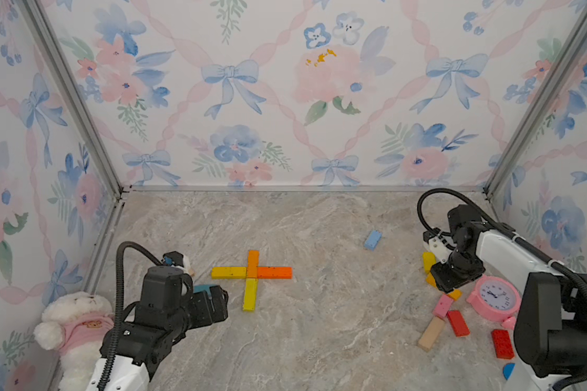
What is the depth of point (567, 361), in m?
0.514
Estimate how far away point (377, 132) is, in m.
1.110
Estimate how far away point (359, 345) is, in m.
0.916
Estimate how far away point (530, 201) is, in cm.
108.6
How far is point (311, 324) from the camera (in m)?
0.949
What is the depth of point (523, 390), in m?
0.572
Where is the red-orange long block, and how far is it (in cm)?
(263, 272), 102.2 cm
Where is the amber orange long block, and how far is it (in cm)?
(254, 262), 104.8 cm
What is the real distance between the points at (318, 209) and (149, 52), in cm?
60.9
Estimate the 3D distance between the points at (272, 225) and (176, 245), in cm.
27.5
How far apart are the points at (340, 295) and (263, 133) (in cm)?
49.8
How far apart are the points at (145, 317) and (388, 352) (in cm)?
56.3
